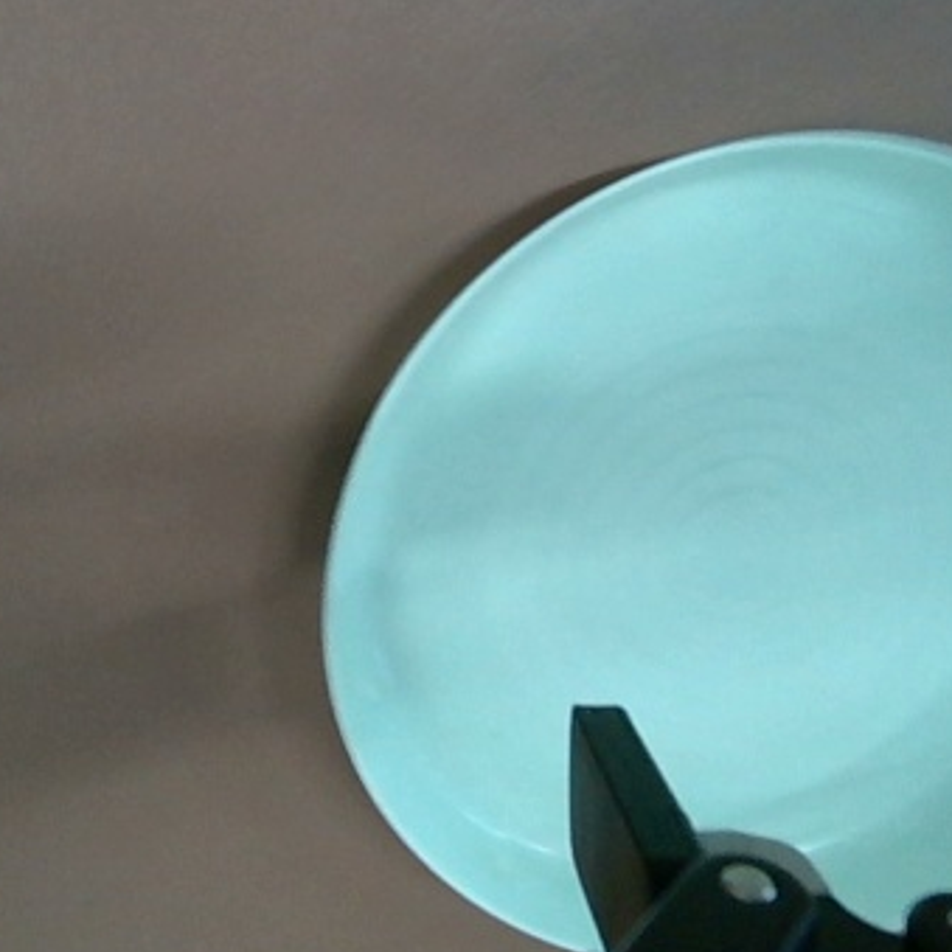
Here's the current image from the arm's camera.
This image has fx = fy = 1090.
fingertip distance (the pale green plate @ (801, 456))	138 mm
